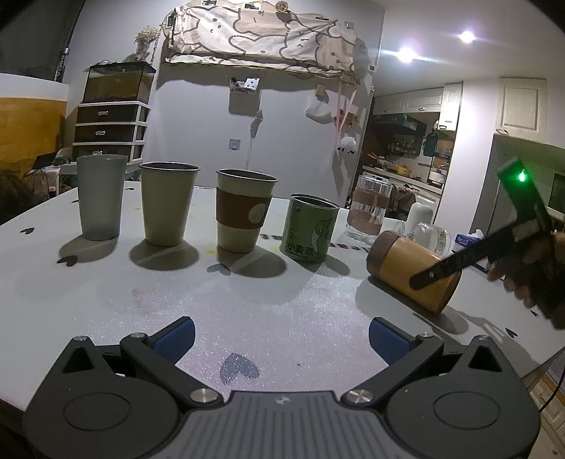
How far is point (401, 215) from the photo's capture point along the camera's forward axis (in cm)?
137.7

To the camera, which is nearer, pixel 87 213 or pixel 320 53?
pixel 87 213

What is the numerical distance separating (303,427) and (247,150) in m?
1.230

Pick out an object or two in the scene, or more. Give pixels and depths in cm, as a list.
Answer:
- table [268, 304]: 24.1 cm

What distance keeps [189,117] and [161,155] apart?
0.217m

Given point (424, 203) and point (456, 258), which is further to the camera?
point (424, 203)

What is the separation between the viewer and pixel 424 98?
192.2 cm

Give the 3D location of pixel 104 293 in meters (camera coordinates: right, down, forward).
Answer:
(-0.156, 0.030, 0.195)

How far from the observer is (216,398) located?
0.060 metres

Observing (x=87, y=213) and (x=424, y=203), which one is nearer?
(x=87, y=213)

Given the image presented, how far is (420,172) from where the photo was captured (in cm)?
249.8

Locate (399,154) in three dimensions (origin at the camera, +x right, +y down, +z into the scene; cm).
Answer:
(147.1, -130.6, 287.0)

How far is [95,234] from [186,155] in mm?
961

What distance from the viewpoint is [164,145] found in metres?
1.058

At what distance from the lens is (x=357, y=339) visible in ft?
0.707

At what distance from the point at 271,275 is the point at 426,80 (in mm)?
2498

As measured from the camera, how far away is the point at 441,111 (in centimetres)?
168.6

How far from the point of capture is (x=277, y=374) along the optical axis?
0.166m
